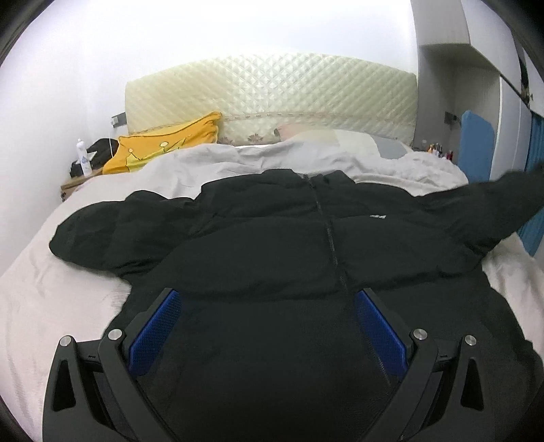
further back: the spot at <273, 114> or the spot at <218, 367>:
The spot at <273, 114>.
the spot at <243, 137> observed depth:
103.2 cm.
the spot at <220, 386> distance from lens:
12.9 cm.
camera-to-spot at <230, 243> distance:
29.0 cm.
